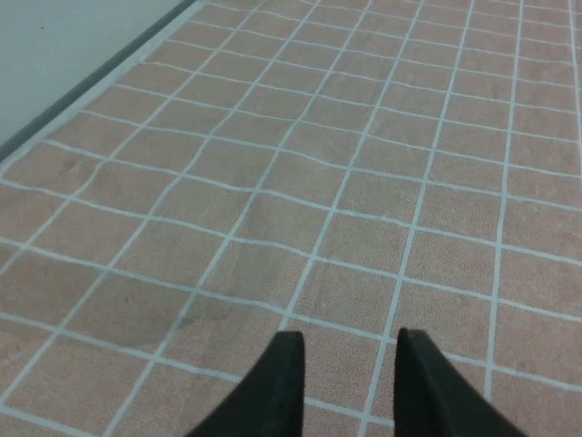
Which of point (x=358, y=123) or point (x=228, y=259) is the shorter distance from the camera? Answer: point (x=228, y=259)
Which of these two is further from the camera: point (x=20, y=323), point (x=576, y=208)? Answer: Point (x=576, y=208) is more distant.
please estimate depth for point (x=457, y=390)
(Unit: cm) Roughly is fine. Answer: About 9 centimeters from the camera.
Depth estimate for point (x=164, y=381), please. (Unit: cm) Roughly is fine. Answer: 23 centimeters or so.
